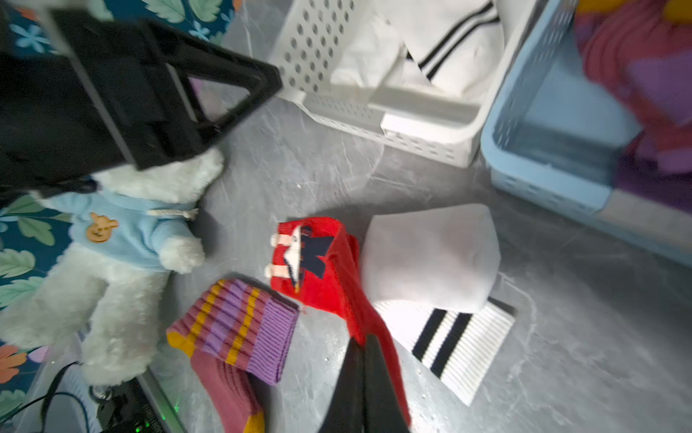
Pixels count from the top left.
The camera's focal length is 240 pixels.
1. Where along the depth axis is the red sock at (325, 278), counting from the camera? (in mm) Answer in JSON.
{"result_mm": 227}
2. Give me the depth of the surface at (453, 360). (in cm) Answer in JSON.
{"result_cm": 19.7}
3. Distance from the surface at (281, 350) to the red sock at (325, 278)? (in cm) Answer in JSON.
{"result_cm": 9.8}
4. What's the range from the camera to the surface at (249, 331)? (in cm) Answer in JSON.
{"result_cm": 27.5}
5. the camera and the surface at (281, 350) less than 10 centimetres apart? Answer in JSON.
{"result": false}
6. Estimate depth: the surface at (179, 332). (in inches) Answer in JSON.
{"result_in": 10.8}
